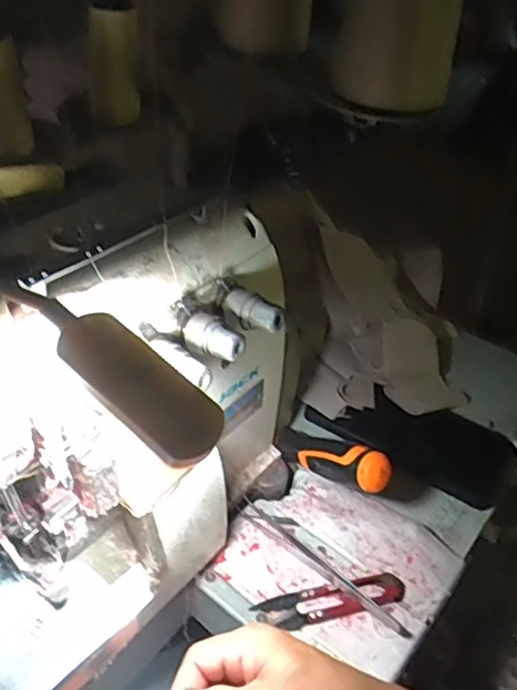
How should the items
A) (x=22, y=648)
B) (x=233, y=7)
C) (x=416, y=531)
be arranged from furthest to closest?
(x=233, y=7) → (x=416, y=531) → (x=22, y=648)

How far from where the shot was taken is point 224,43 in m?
0.61

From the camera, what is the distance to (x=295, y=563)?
1.444 ft

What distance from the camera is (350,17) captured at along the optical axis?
53.1cm

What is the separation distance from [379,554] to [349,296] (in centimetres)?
24.0

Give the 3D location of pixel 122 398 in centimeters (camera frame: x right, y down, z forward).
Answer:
(-5.3, 2.1, 24.0)

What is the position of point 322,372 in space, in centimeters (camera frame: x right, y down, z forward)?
(5.9, 2.6, 58.3)

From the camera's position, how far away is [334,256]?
598 millimetres

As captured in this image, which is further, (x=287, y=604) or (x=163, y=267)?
(x=287, y=604)

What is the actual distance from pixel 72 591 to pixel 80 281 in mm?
154

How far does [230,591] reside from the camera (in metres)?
0.43

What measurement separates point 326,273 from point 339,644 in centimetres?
32.3

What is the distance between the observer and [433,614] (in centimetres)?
43.4

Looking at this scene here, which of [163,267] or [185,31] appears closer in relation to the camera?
[163,267]

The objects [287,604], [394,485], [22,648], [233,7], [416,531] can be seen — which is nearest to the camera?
[22,648]

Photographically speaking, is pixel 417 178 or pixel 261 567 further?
pixel 417 178

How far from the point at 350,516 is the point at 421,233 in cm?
33.7

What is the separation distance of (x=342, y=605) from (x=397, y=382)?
0.22 meters

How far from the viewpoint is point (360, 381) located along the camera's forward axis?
575 mm

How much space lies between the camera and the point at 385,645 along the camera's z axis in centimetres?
41.0

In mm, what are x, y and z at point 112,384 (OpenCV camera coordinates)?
(-58, 16, 241)

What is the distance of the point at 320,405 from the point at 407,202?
251mm

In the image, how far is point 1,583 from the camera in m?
0.30
